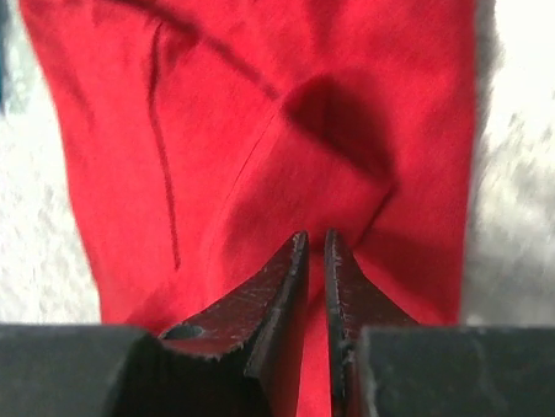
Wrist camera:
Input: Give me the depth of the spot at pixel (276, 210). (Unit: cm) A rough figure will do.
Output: 15
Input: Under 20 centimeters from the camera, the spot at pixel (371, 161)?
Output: yes
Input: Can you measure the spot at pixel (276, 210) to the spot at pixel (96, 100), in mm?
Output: 150
